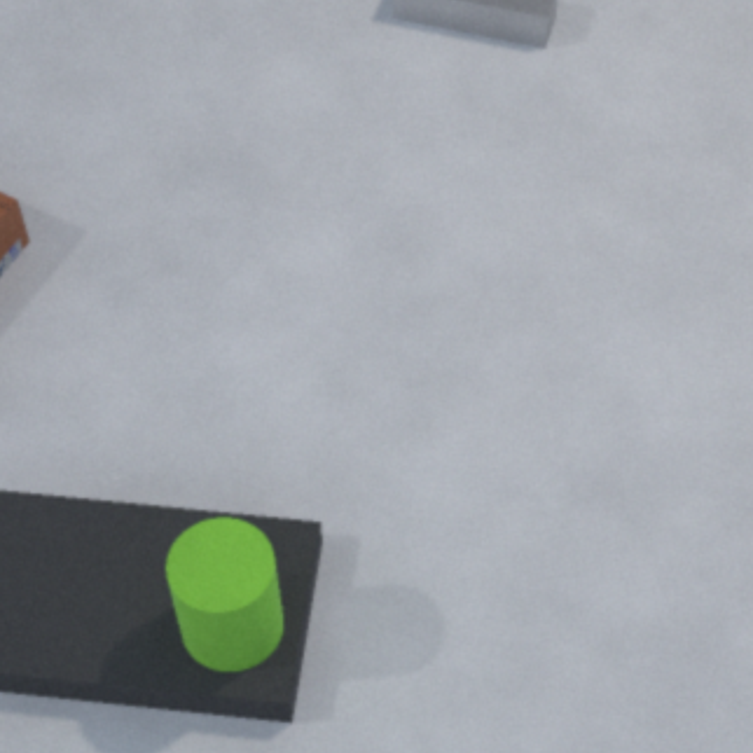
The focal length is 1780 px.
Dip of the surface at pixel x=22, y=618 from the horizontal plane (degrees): 0°
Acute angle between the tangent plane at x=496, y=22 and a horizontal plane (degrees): 90°
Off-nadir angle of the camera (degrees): 35°
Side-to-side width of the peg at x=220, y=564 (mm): 32 mm
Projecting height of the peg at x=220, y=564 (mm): 40 mm
